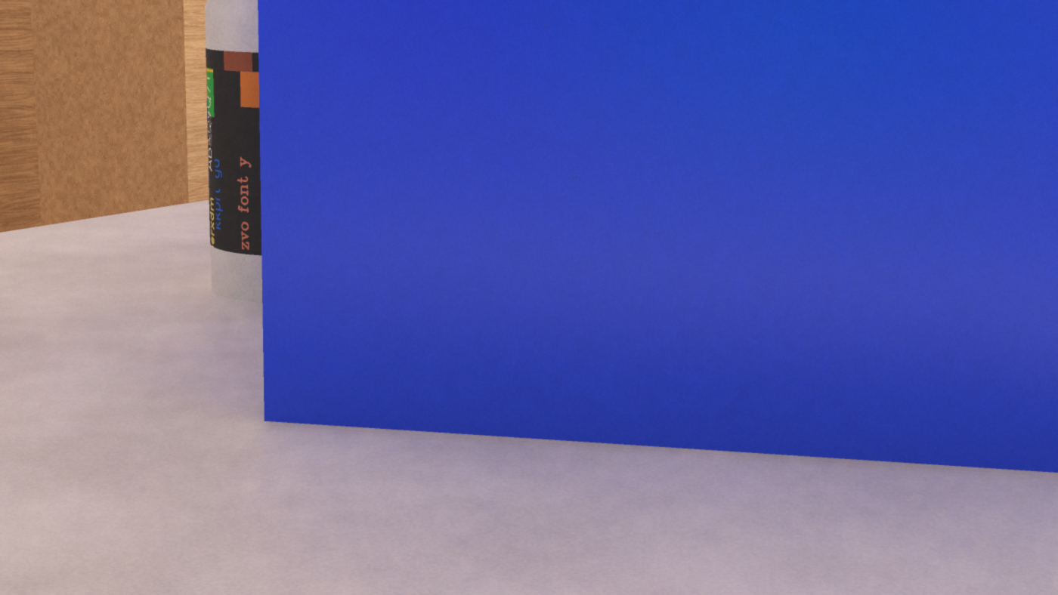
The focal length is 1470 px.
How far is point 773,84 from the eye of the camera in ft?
1.01

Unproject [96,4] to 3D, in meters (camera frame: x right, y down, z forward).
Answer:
(-0.741, -0.503, 2.518)

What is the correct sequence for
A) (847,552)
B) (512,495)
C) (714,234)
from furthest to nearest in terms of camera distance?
(714,234), (512,495), (847,552)

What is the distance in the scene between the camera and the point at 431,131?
31.8 cm

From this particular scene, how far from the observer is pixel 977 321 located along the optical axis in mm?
311

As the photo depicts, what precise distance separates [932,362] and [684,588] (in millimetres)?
94

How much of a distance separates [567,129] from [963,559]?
0.12 m

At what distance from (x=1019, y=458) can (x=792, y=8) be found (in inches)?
4.26

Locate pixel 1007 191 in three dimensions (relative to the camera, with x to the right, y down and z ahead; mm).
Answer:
(99, -22, 305)

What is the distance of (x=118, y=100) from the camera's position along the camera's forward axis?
2529mm

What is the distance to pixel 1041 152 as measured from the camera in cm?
30.2

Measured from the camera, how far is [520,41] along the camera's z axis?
312 mm

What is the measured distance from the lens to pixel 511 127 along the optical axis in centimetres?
31.6

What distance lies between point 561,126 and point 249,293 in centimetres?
17.6

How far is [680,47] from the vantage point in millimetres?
308

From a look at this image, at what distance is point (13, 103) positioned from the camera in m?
4.16

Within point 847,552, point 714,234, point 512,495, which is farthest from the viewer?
point 714,234

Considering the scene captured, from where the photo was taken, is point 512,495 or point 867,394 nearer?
point 512,495

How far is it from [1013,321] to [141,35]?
233.1 centimetres

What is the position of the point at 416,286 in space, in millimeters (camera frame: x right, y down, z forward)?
(-25, -2, 326)

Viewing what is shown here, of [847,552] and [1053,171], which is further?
[1053,171]

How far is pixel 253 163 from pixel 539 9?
165 millimetres
